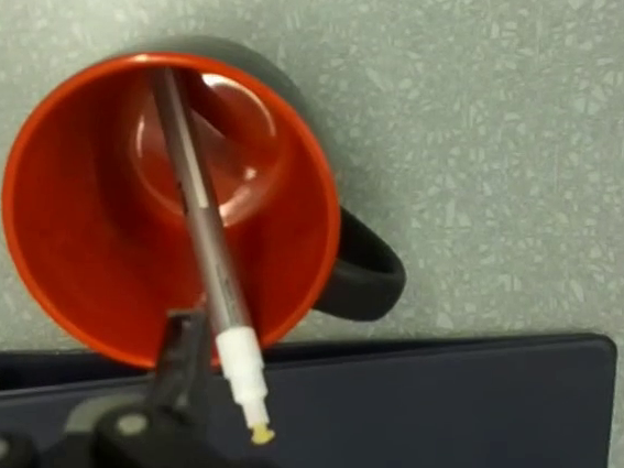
| viewer distance to the dark handle at x=364, y=271 | 23 cm. |
| 3D dist pixel x=613, y=304 to the dark handle at x=364, y=271 | 13 cm. |
| depth to pixel x=120, y=319 | 23 cm. |
| estimated depth of pixel x=473, y=175 | 29 cm. |
| distant one of pixel x=370, y=273, pixel x=522, y=368 | Pixel x=522, y=368. |
| farthest of pixel x=613, y=304 and pixel x=335, y=281 | Pixel x=613, y=304. |
